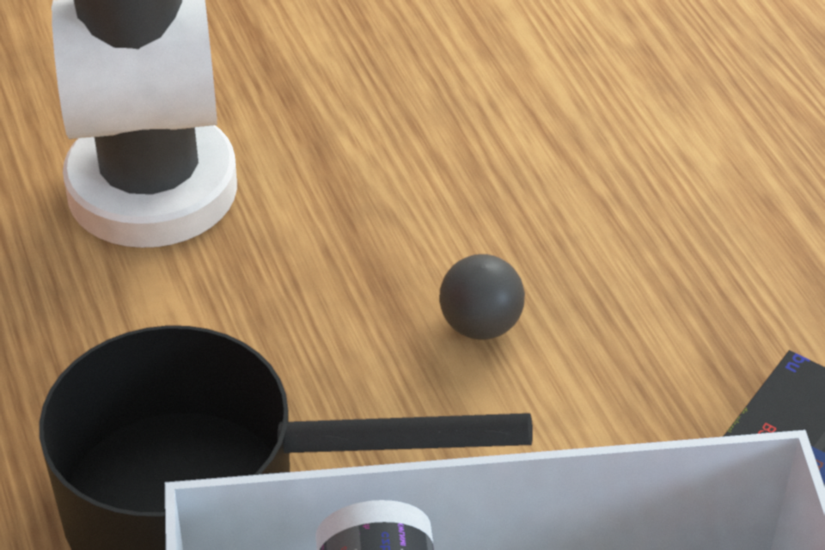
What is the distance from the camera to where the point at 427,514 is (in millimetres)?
1147

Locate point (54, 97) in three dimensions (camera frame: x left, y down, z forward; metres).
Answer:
(0.321, -0.159, 1.622)

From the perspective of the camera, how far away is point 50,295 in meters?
1.450

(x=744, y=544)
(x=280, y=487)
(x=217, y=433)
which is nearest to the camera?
(x=280, y=487)

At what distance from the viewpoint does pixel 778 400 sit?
1.330 m

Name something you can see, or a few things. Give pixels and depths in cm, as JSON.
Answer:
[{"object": "pot", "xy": [198, 430], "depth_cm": 134.8}]

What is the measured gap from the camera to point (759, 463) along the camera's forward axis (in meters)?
1.147

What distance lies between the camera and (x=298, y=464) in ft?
4.366

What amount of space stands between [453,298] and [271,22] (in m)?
0.439

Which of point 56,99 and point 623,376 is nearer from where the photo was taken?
point 623,376

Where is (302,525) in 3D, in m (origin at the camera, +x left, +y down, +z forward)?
(0.069, 0.158, 1.141)

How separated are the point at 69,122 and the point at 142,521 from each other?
36.5 centimetres

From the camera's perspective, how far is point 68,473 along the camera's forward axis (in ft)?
4.289

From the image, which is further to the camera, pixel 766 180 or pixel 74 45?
pixel 766 180

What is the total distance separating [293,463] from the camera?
133.1cm

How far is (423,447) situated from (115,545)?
0.710ft

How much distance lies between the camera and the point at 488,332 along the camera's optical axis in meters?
1.386

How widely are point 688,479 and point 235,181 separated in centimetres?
53.5
